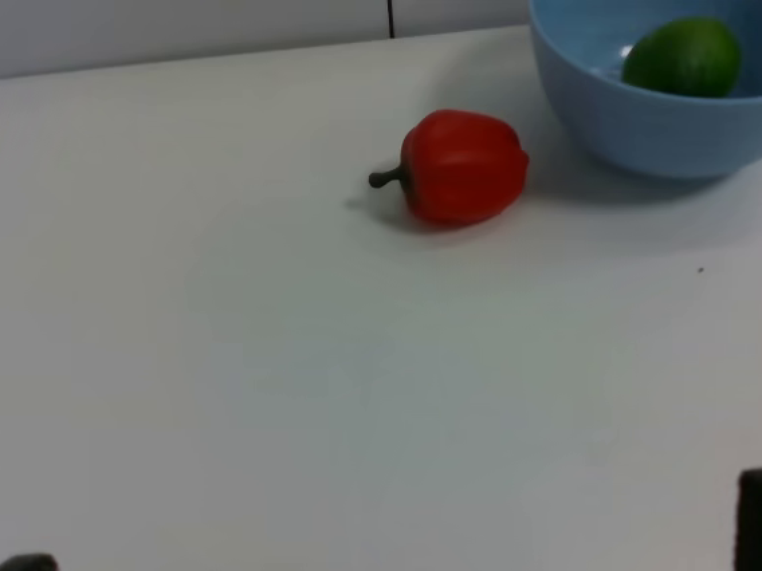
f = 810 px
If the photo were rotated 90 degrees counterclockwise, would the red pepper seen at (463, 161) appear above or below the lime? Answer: below
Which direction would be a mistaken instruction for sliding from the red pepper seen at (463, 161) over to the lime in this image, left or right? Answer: left
